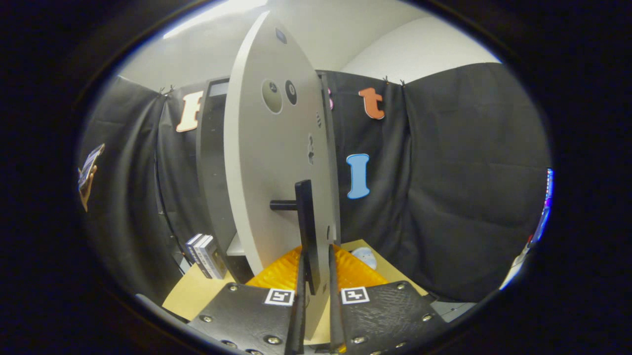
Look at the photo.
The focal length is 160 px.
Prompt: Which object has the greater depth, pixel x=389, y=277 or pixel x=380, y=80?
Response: Pixel x=380, y=80

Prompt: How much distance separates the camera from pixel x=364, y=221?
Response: 1098 millimetres

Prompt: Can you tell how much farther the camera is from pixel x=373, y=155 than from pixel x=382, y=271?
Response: 374 millimetres

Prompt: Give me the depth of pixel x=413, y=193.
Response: 1035 millimetres

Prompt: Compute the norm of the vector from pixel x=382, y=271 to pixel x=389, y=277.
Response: 61 millimetres

